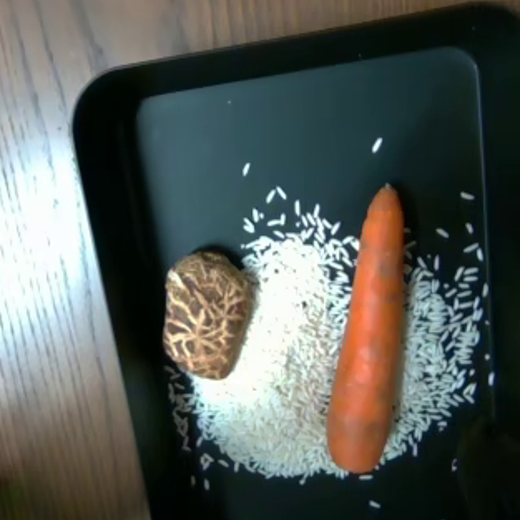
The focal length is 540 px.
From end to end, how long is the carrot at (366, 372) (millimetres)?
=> Maybe 129 mm.
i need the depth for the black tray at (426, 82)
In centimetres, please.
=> I'd estimate 23.7 cm.
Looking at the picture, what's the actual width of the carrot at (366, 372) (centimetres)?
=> Approximately 2.5 cm.
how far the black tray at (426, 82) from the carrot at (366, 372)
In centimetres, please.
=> Straight line: 13.3 cm.
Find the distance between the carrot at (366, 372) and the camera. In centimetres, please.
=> About 24.8 cm from the camera.
